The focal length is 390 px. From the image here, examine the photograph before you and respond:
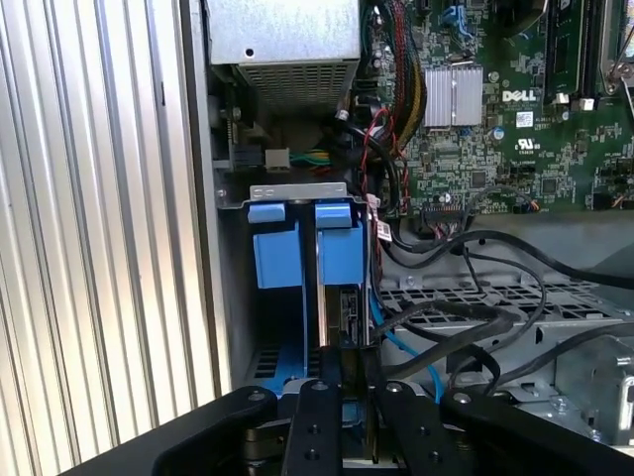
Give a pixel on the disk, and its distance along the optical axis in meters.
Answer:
[347, 315], 0.194 meters

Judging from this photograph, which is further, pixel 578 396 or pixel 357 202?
pixel 578 396

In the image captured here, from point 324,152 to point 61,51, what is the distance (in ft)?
0.754

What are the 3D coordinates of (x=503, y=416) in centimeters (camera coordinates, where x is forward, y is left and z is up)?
(9.1, -4.4, -4.1)

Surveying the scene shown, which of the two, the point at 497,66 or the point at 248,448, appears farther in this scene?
the point at 497,66

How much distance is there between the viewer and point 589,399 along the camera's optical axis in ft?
0.728

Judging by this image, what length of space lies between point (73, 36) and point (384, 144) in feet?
0.851

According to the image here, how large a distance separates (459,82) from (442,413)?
26.8 cm

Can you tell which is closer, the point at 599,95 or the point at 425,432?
the point at 425,432

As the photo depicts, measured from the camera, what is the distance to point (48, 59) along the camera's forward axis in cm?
30.5

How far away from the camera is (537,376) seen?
0.257m

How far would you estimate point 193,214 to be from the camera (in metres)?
0.332

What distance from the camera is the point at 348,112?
29.4 centimetres

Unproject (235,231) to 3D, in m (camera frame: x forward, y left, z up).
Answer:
(0.187, 0.038, 0.006)

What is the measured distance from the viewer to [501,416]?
0.091 metres

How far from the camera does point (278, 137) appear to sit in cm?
29.4

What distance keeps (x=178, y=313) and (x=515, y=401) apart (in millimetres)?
268

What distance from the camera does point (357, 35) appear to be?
160mm
